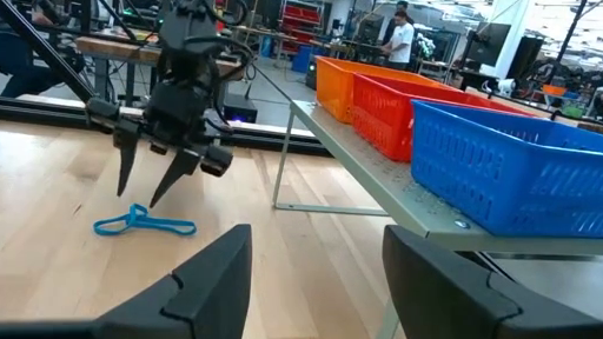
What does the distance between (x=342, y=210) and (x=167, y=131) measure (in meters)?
0.274

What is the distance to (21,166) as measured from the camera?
0.503 m

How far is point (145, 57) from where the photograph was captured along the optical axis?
5.862 ft

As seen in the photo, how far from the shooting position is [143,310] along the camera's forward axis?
6.0 cm

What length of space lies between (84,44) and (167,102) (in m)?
1.609

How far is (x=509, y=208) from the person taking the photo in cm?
21.4

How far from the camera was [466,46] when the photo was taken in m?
3.989

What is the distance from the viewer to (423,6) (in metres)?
3.964

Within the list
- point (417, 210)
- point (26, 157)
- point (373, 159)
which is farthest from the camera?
point (26, 157)

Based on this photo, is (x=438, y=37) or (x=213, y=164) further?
(x=438, y=37)

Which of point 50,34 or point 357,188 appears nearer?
point 357,188

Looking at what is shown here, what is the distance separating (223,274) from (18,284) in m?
0.342

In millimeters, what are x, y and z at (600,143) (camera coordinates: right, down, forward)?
(222, -20, 292)

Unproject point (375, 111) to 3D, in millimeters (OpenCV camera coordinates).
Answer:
(67, -53, 355)

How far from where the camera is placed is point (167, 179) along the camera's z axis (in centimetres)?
46.9

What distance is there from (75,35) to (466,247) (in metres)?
2.035

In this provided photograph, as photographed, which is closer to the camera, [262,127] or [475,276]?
[475,276]

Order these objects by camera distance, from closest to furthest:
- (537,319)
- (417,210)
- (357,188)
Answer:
(537,319), (417,210), (357,188)

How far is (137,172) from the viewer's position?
1.825 feet

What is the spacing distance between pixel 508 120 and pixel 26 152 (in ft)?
2.013

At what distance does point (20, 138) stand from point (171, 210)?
31.2cm

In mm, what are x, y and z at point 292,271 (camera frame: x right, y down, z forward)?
(-10, 111, 417)

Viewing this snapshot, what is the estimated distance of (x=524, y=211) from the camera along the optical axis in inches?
8.43
